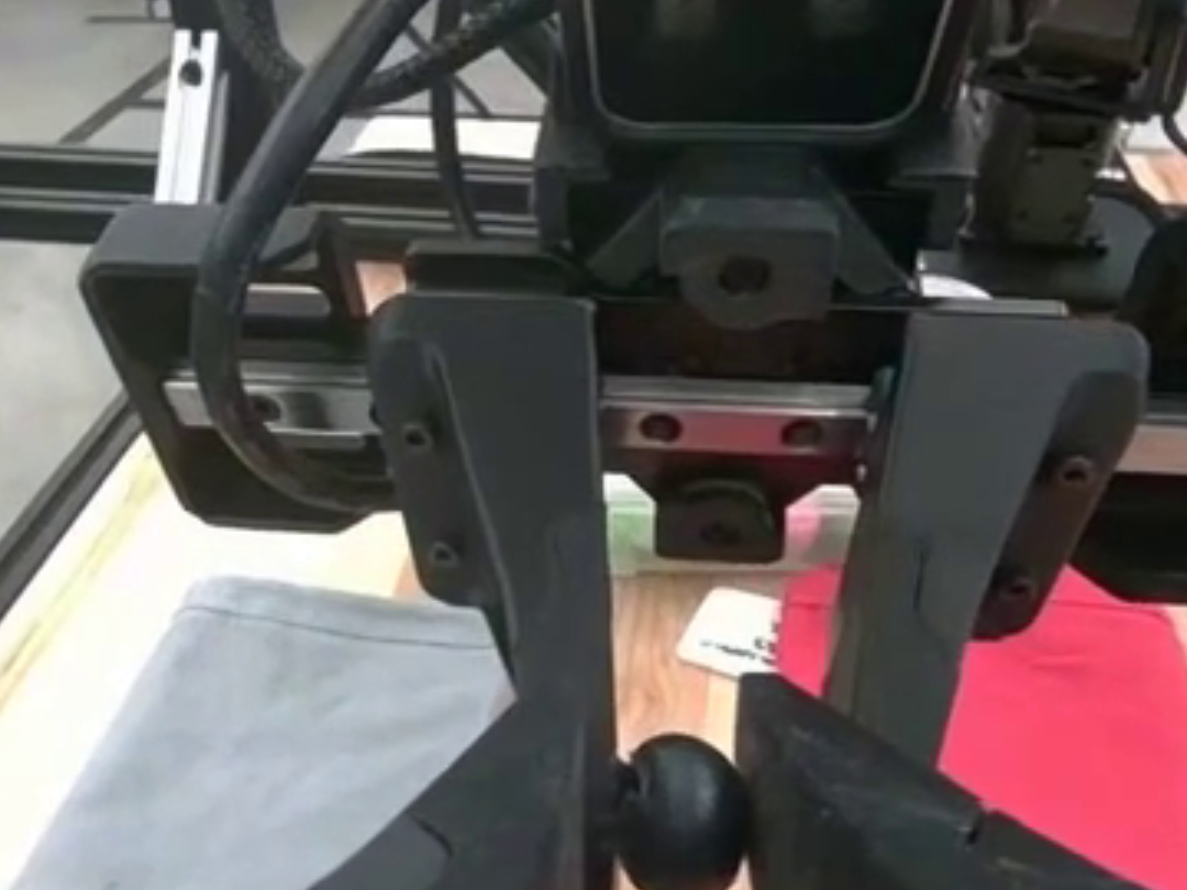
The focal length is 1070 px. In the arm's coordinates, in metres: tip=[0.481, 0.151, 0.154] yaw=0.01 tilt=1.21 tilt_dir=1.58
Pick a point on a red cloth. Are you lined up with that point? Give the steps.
Red cloth: at (1076, 749)
Going straight down, the gripper lands: below the image
Offset right in the image ≈ 0.132 m
Offset up in the image ≈ 0.109 m
Image right, in the arm's axes = (cos(yaw), sin(yaw)) = (cos(0.01), sin(0.01)) = (1.000, 0.010)
Image up, in the arm's axes = (-sin(yaw), cos(yaw)) = (-0.010, 1.000)
Move = offset right × image right + offset up × image up = 0.132 × (1.000, 0.010) + 0.109 × (-0.010, 1.000) = (0.131, 0.110) m
Target = tip + move = (0.481, 0.151) + (0.131, 0.110) = (0.612, 0.261) m
Distance to move = √(0.131² + 0.110²) = 0.171 m
Lined up (within 0.02 m)? 0.171 ≥ 0.02, so no
